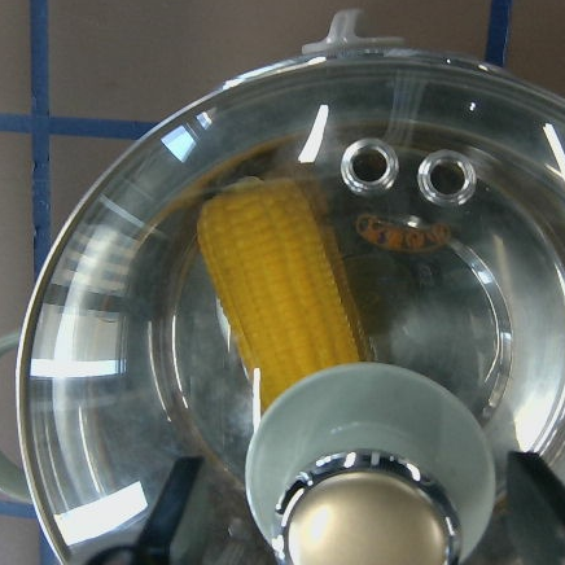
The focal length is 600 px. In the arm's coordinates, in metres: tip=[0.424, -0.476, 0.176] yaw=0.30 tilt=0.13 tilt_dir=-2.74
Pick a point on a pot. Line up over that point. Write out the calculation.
Pot: pixel (517, 261)
Going straight down, the gripper lands at: (354, 475)
Gap right in the image ≈ 0.065 m
Gap up in the image ≈ 0.044 m
Image right, in the arm's axes = (cos(yaw), sin(yaw)) = (cos(0.30), sin(0.30)) = (0.955, 0.296)
Image up, in the arm's axes = (-sin(yaw), cos(yaw)) = (-0.296, 0.955)
Move = gap right × image right + gap up × image up = 0.065 × (0.955, 0.296) + 0.044 × (-0.296, 0.955) = (0.049, 0.061) m
Goal = tip + move = (0.424, -0.476) + (0.049, 0.061) = (0.473, -0.415) m
Length of the move = √(0.049² + 0.061²) = 0.078 m
Already lined up (within 0.02 m)? 0.078 ≥ 0.02, so no
